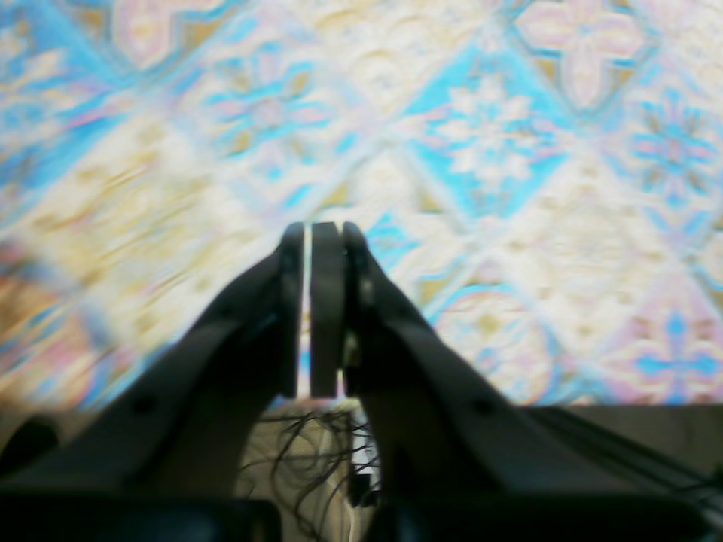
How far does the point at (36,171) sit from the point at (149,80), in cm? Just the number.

7.1

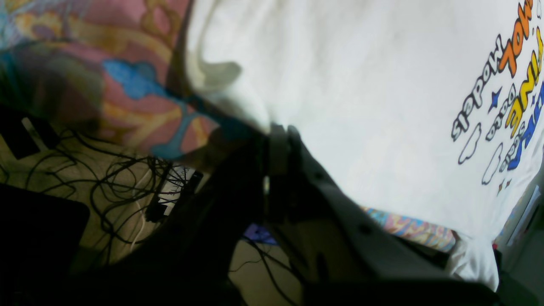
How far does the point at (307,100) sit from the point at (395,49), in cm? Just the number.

8.3

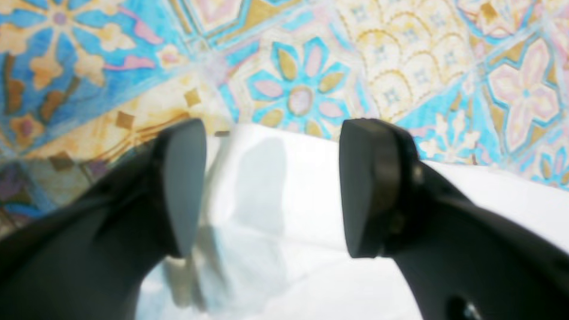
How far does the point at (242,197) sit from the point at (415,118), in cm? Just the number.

13.2

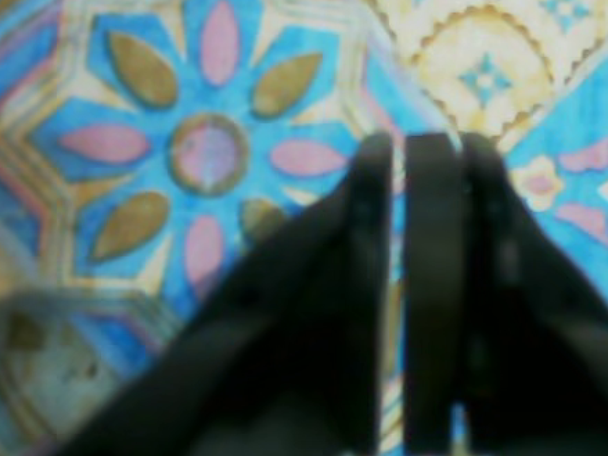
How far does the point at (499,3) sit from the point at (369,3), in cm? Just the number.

3.2

